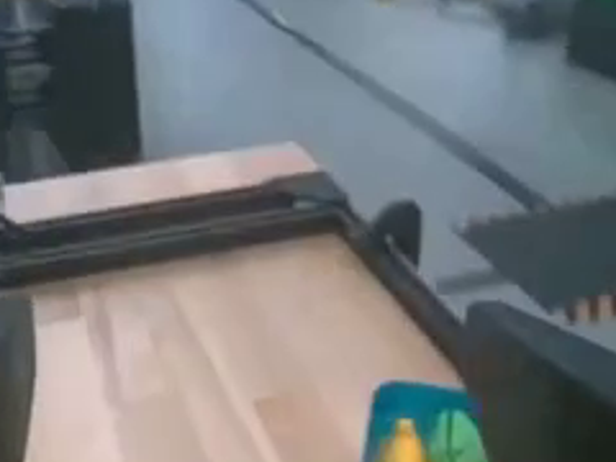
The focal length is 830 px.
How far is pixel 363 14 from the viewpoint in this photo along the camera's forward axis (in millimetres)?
4347

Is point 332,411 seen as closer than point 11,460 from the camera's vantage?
No

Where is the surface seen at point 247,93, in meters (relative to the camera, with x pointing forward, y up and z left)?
(3.334, 0.550, 0.250)

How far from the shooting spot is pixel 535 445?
0.313 ft

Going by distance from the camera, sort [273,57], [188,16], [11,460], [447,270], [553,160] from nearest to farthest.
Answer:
[11,460] → [447,270] → [553,160] → [273,57] → [188,16]

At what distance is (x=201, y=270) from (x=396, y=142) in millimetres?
2348

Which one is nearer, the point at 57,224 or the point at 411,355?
the point at 411,355

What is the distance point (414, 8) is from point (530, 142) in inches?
62.35

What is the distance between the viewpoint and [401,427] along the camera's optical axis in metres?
0.49

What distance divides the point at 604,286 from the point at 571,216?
0.37 m

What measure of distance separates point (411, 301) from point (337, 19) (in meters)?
3.76

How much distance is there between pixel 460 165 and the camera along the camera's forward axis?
2872 millimetres

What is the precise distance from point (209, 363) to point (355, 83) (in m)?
2.97

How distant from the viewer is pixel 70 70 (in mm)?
2468

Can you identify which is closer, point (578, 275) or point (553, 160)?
point (578, 275)

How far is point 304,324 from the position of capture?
2.150ft

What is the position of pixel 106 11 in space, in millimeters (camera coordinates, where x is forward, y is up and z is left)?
(2439, 663, 608)

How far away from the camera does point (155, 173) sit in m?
0.84

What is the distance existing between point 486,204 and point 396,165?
0.34 metres

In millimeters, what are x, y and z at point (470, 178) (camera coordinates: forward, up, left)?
(2801, 171, -509)

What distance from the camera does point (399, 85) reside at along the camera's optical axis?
3.49 metres

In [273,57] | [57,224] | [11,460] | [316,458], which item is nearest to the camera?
[11,460]

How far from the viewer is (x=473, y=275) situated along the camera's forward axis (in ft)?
7.59
